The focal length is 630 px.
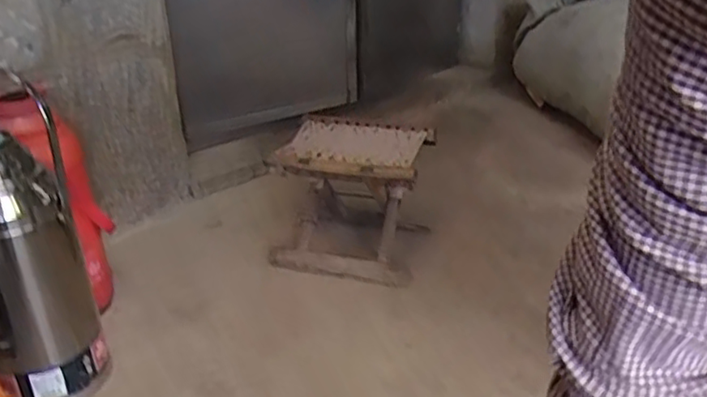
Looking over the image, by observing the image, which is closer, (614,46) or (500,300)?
(500,300)

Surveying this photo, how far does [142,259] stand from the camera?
1.20m

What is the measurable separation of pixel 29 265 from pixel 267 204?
0.61m

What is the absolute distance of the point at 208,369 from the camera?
37.44 inches

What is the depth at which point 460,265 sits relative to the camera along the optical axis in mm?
1195

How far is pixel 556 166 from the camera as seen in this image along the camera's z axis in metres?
1.51

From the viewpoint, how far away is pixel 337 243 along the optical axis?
1.18 meters

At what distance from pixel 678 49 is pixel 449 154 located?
1477 mm

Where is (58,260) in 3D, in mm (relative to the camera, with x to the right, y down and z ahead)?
(-408, 86, 871)

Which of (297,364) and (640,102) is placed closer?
(640,102)

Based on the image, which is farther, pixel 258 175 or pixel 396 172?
pixel 258 175

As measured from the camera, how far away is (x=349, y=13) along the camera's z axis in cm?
161.1

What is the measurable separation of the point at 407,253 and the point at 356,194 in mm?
162

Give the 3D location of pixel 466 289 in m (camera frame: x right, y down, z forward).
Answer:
(0.205, 0.166, 1.143)

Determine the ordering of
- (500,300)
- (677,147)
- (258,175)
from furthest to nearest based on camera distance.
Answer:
(258,175) > (500,300) > (677,147)

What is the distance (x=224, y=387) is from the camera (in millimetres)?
915

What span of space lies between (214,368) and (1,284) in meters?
0.32

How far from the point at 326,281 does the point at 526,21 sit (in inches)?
39.60

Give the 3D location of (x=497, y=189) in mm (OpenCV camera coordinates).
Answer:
(317, -21, 1387)

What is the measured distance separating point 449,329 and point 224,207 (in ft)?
1.98

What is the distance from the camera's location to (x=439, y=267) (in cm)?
117.7

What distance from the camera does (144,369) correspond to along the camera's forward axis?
950 millimetres

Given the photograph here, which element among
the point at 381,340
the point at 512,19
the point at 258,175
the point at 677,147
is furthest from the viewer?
the point at 512,19
